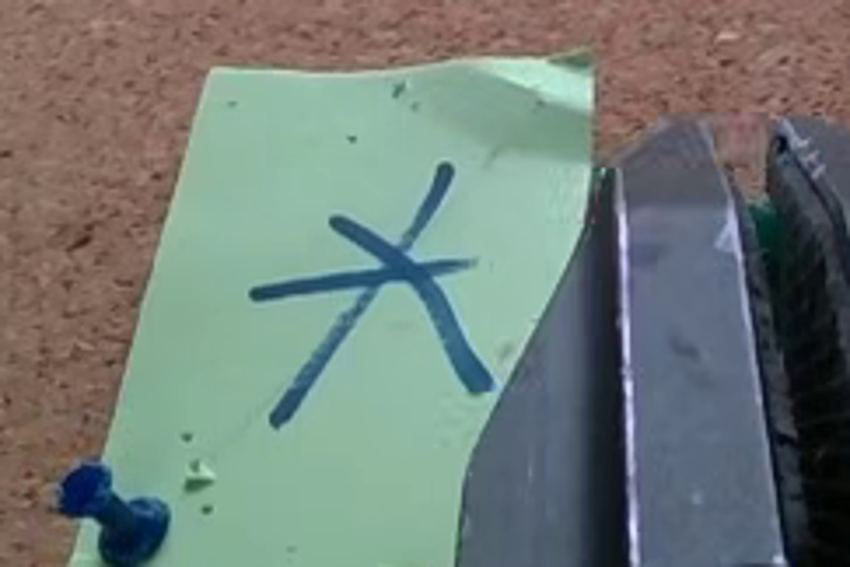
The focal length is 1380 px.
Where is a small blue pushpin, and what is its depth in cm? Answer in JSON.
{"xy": [113, 512], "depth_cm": 14.1}
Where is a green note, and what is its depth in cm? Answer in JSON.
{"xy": [358, 327], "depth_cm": 16.1}
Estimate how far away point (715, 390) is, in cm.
6.7
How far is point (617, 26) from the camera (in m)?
0.194
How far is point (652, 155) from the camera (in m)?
0.087
